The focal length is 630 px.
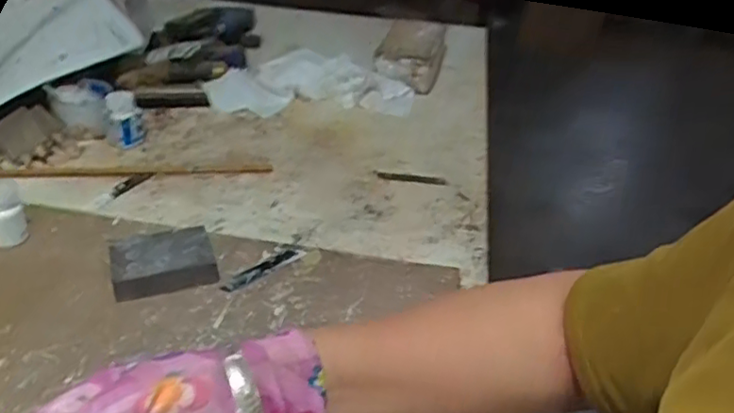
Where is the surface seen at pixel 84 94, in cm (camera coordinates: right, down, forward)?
(-41.6, -16.5, 92.9)

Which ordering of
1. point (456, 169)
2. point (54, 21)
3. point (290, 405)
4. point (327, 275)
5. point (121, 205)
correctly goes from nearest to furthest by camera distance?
point (290, 405) → point (327, 275) → point (121, 205) → point (456, 169) → point (54, 21)

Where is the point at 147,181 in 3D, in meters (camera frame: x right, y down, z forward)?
(-0.286, -0.033, 0.823)

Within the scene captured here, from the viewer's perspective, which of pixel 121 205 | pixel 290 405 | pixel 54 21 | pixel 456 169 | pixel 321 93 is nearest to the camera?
pixel 290 405

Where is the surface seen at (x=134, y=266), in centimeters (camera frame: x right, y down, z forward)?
(-23.2, 6.0, 62.9)

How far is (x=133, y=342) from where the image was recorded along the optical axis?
0.58 metres

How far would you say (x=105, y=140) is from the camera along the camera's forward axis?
3.015 ft

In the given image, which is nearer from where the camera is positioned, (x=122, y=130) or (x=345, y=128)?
(x=122, y=130)

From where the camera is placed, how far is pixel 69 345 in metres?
0.57

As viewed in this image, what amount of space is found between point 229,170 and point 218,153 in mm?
42

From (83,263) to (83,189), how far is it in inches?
7.45

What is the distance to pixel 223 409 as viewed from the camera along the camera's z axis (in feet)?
1.05

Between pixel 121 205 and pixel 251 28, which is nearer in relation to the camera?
pixel 121 205

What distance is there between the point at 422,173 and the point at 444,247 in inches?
6.25

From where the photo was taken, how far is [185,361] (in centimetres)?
32.5

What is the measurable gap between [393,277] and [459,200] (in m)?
0.20

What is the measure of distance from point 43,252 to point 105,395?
1.433ft

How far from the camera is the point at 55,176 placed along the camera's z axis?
85.7 cm

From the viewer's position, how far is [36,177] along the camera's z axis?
0.84m

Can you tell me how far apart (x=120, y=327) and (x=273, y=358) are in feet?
1.02

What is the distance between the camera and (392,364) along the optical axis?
356mm

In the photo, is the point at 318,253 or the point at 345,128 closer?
the point at 318,253

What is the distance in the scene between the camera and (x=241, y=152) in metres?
0.92
